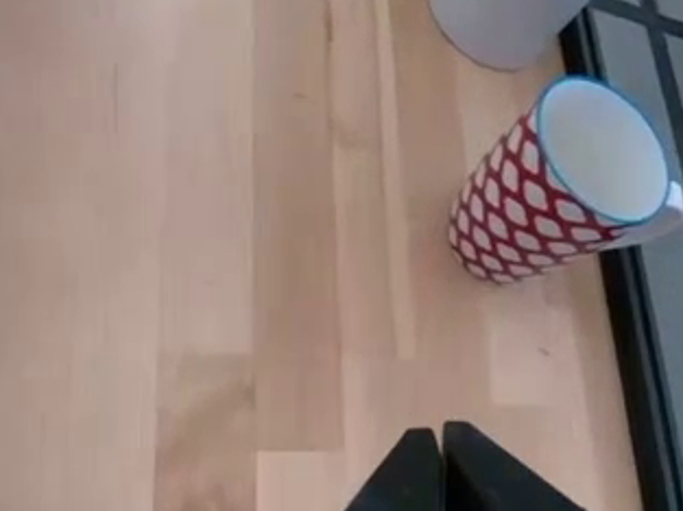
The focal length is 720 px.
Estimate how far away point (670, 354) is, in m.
1.679
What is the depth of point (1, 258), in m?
0.318
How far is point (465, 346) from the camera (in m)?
0.410
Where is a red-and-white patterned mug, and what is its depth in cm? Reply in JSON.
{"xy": [572, 195], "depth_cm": 33.3}
